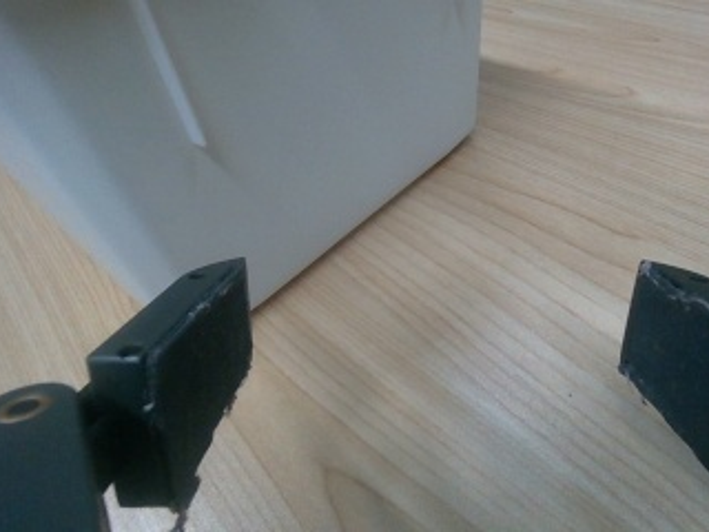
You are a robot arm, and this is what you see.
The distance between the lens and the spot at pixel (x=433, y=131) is 19.0 cm.
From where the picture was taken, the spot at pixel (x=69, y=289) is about 19.3 cm away.
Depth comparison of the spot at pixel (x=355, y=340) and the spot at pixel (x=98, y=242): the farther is the spot at pixel (x=355, y=340).
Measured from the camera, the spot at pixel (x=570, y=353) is 13.8 cm away.
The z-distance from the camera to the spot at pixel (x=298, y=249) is 16.5 cm.
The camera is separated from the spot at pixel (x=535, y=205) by 18.3 cm.
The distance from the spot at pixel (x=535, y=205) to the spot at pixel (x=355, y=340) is 8.9 cm.
